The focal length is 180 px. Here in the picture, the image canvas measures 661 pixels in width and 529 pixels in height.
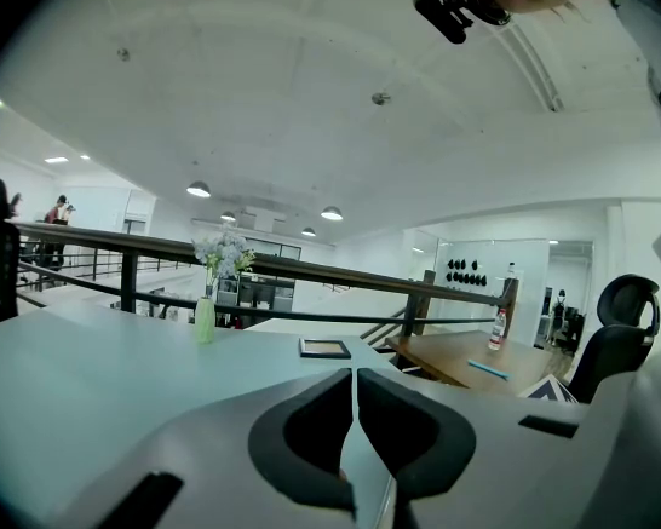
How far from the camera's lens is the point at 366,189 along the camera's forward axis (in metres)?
4.676

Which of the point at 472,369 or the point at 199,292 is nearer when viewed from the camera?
the point at 472,369

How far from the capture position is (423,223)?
3.067 m

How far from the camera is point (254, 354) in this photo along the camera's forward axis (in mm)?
448

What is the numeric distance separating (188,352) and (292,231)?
257.64 inches

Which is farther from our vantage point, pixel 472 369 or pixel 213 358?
pixel 472 369

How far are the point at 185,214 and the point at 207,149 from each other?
2.981 meters

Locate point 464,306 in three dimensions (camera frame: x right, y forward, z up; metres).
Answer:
(3.290, 3.736, -1.012)

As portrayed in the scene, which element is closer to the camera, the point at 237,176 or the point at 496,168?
the point at 496,168

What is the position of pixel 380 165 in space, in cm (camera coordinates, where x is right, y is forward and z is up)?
(105.2, 367.2, 219.2)

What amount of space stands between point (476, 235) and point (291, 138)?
4611 mm

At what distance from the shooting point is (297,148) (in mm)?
3446

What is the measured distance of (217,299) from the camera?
688.1 cm

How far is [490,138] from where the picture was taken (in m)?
1.856

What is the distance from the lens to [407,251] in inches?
149.72

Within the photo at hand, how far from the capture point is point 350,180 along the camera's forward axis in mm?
4409

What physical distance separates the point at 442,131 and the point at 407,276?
291.0cm

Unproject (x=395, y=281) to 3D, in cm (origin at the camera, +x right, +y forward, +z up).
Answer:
(33.5, 90.5, -8.6)

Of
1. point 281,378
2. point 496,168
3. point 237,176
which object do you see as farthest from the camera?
point 237,176

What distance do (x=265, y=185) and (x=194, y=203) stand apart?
2608 mm

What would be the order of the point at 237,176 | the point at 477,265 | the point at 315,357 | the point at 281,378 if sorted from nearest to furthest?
1. the point at 281,378
2. the point at 315,357
3. the point at 477,265
4. the point at 237,176

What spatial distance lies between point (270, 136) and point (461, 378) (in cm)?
421.2

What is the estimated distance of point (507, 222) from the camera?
113.30 inches
